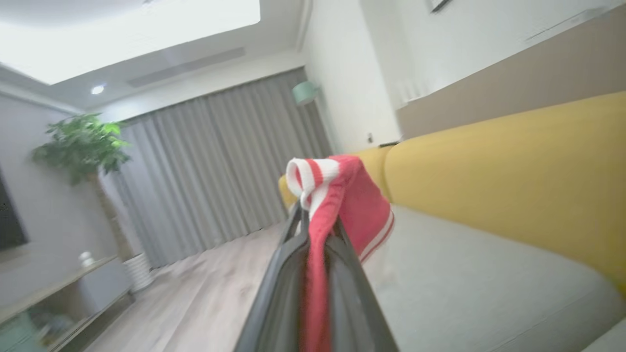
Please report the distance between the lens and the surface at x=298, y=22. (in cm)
291.7 centimetres.

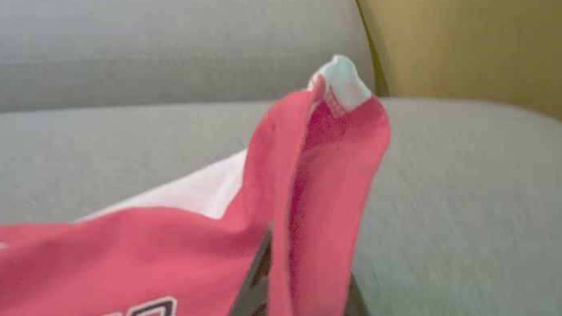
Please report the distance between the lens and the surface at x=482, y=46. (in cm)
37.8 centimetres.

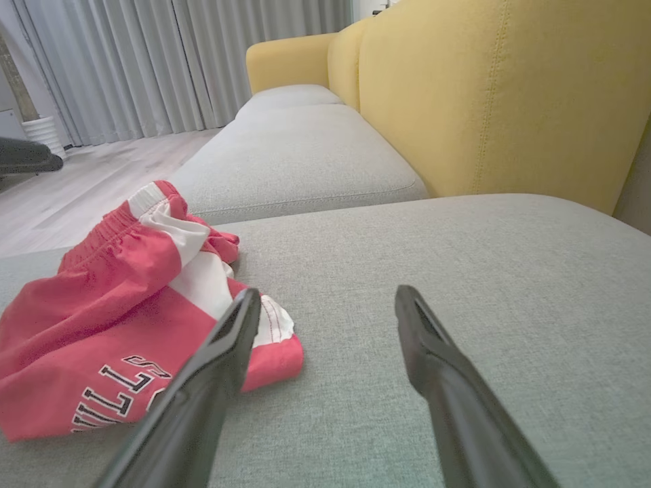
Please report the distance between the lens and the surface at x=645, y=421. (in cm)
15.9 centimetres.

